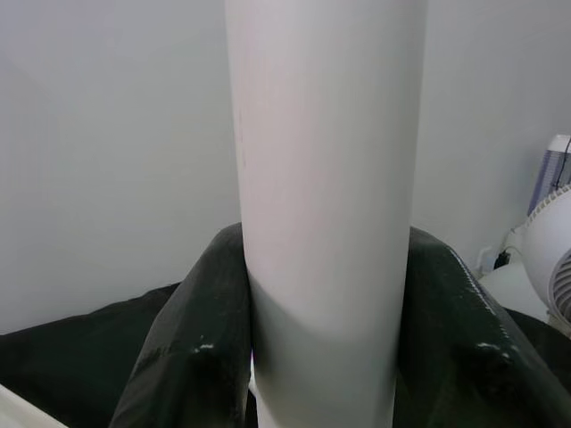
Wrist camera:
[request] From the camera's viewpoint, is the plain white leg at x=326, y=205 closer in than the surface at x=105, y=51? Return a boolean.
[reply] True
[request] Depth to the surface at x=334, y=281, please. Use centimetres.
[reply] Measured from the camera, the surface at x=334, y=281 is 6.3 cm away.
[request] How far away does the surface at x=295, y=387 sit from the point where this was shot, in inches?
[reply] The camera sees the surface at x=295, y=387 at a depth of 2.8 in.
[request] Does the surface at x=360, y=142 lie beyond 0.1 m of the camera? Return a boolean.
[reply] False
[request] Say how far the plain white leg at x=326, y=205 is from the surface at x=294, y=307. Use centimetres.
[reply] The straight-line distance between the plain white leg at x=326, y=205 and the surface at x=294, y=307 is 1.9 cm.
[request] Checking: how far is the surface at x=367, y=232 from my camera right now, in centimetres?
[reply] In camera coordinates, the surface at x=367, y=232 has a depth of 6.2 cm.
